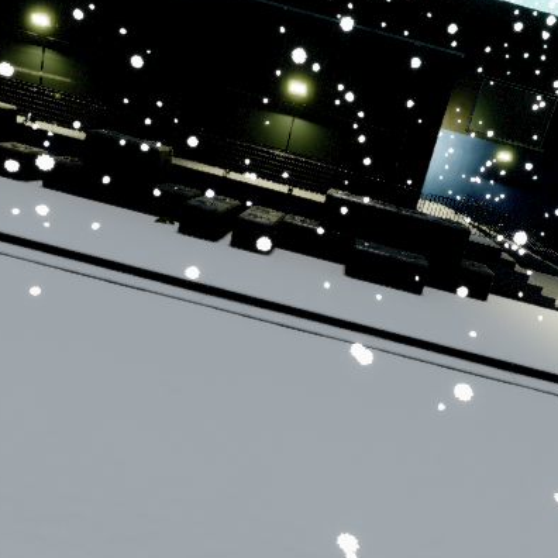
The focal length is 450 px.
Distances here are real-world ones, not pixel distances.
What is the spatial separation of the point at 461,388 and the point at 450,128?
2017 centimetres

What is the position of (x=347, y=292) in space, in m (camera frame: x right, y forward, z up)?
(1.59, 10.09, -0.28)

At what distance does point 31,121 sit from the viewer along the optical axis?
13.9 meters

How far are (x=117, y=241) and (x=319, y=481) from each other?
278 inches

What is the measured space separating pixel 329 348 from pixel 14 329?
4.58 m

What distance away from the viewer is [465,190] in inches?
836

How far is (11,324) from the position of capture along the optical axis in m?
6.72

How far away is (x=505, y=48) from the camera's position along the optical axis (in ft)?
62.5

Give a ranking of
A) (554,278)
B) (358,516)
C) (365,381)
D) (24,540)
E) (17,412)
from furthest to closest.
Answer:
(554,278), (365,381), (17,412), (358,516), (24,540)

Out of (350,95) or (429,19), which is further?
(429,19)

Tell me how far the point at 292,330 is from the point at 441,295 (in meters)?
5.17

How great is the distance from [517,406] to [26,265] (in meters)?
8.85

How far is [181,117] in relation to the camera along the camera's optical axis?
1446 cm

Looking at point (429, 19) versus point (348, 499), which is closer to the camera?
point (348, 499)

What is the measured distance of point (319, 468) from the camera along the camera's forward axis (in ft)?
16.6

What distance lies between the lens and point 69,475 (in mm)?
4488

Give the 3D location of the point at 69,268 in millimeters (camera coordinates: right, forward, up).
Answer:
(-3691, 8742, 233)

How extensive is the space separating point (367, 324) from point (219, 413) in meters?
3.77

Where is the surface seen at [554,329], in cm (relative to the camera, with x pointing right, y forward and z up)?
(706, 1078, -127)

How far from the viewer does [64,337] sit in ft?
21.8

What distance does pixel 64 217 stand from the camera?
35.6 feet

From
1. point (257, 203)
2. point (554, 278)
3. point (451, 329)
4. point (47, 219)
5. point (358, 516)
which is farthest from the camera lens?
point (554, 278)

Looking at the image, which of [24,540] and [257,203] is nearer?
[24,540]
